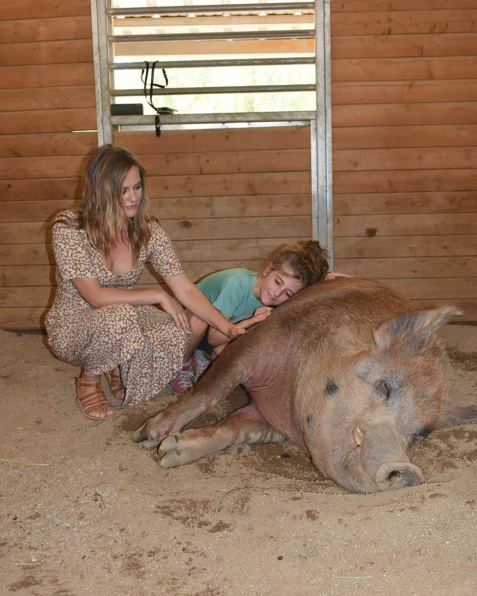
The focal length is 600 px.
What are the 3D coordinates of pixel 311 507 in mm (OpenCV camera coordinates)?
(272, 779, 2232)

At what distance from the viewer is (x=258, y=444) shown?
3043mm

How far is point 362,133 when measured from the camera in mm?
5289

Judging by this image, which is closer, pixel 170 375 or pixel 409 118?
pixel 170 375

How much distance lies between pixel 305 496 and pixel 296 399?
0.50 m

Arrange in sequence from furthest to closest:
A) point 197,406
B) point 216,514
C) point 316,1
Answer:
point 316,1 > point 197,406 > point 216,514

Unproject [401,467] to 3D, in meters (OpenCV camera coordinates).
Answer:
(0.56, 0.59, 2.08)

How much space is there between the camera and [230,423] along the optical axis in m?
3.00

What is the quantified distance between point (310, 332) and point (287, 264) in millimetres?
621

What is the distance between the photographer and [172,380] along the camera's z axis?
3648 millimetres

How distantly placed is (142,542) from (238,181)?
380 cm

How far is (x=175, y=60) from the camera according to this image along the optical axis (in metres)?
5.34

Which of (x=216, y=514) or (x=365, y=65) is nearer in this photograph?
(x=216, y=514)

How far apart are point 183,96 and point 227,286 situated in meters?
2.55

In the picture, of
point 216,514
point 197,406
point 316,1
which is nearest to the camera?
point 216,514

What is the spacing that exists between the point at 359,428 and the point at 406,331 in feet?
1.65

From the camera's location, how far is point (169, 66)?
207 inches

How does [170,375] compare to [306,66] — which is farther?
[306,66]

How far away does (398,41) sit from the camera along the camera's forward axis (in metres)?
5.19

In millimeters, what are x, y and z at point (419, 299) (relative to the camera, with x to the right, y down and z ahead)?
(1663, 10, 5512)

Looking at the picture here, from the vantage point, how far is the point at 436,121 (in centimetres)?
530

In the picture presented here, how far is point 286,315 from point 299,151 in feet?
8.54

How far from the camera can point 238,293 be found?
3.57m
